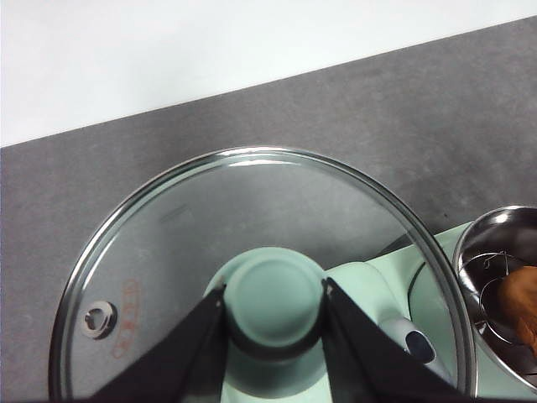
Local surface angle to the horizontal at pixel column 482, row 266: 17°
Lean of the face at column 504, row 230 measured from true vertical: 24°
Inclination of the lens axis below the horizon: 62°
